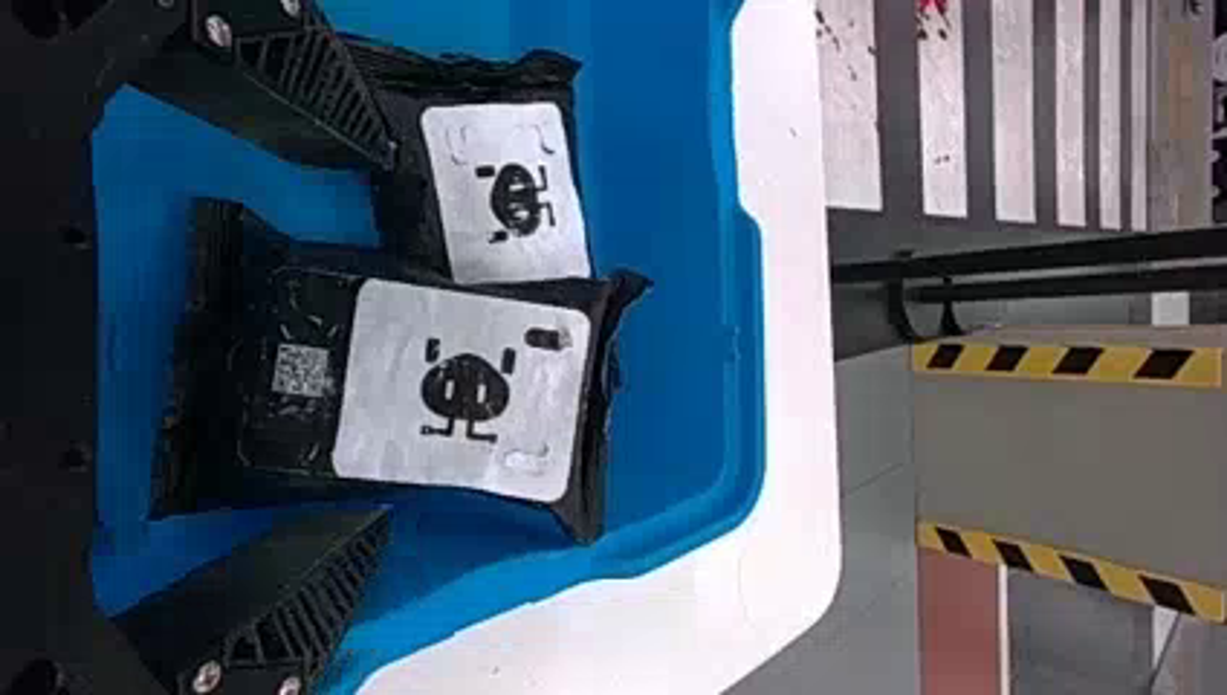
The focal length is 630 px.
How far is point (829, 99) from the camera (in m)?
1.847
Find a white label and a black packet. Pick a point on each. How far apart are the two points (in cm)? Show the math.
White label: pixel (496, 143), depth ≈ 20.6 cm
Black packet: pixel (273, 291), depth ≈ 16.9 cm
Offset across the image ≈ 7.4 cm
Depth offset = 20.6 − 16.9 = 3.7 cm
Total distance = √(offset across the image² + depth offset²) = √(7.4² + 3.7²) = 8.3 cm
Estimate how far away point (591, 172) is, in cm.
28.0
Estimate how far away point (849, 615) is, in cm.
195.7
